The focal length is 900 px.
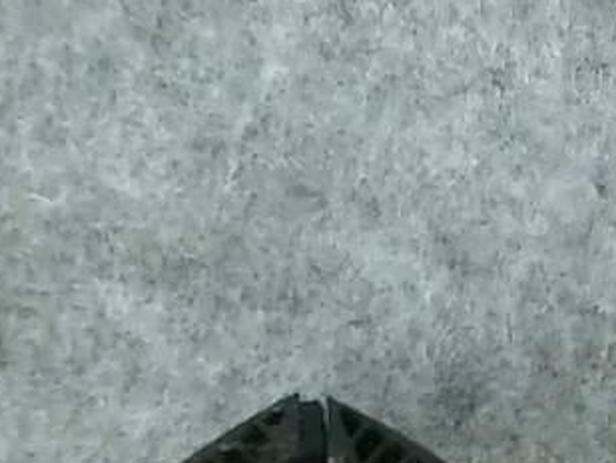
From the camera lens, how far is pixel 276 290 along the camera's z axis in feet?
0.440

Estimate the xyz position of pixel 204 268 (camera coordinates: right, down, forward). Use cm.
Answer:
(-1.5, 0.5, 13.4)

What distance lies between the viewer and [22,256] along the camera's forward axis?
133 mm

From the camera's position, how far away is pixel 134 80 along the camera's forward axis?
5.36 inches

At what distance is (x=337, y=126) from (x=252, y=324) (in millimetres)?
32

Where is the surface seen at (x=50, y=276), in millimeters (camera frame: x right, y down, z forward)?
(-36, 7, 133)

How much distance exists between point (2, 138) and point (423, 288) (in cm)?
6.4

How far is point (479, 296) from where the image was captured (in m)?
0.135

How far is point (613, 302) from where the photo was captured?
0.448ft

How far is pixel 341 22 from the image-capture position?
139 mm

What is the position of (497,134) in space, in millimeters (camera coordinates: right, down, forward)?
(29, -15, 138)

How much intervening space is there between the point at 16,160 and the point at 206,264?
0.030 m

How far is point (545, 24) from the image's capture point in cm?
14.0

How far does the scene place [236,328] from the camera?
0.133 m

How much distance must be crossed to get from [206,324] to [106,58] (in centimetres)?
4.1

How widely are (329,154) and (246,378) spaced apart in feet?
0.116

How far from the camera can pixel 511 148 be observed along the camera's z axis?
0.453 feet
